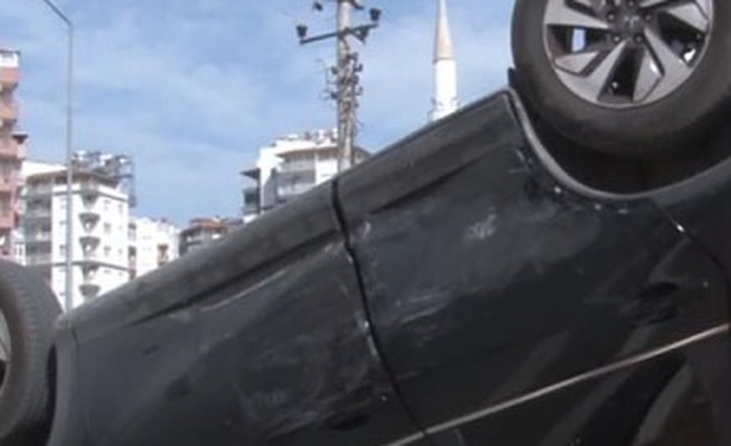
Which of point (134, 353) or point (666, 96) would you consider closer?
point (666, 96)

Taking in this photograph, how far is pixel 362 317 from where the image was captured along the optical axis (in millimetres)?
5151

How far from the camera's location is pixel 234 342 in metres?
5.36

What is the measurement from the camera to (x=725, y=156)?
15.5ft

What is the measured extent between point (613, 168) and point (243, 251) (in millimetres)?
1514

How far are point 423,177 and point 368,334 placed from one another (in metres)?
0.63

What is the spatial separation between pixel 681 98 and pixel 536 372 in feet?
3.60

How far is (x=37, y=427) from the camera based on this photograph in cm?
585

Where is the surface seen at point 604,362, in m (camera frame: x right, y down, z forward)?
(0.85, 0.50, 4.82)

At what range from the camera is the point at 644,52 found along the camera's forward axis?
4.83 metres

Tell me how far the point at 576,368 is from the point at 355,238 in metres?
1.00

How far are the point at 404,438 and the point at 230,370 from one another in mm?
758

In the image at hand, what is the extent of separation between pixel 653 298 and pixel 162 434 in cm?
203

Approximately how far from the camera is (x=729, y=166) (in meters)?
4.65

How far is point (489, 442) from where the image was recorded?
196 inches

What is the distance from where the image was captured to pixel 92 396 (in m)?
5.63

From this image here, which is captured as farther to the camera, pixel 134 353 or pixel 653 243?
pixel 134 353

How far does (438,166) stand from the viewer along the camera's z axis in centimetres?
514

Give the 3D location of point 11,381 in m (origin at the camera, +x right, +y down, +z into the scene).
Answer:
(-1.48, 0.66, 5.78)

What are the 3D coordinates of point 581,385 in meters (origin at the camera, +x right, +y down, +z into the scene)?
(0.77, 0.58, 4.86)

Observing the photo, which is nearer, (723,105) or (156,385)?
(723,105)
